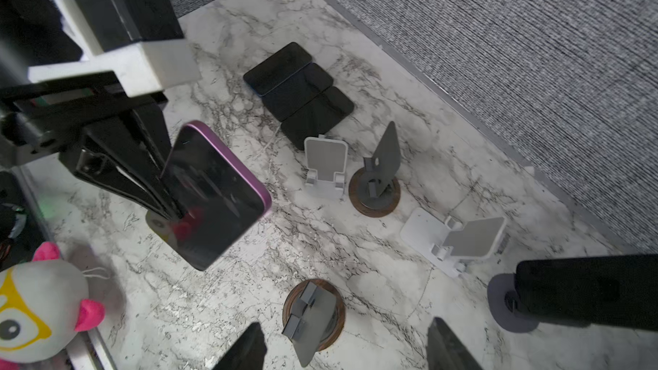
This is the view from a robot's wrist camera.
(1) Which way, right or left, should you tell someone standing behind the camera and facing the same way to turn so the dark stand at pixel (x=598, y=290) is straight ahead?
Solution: Right.
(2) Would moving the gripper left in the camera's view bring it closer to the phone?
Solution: Yes.
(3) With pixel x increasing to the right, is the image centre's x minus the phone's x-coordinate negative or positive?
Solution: Positive.
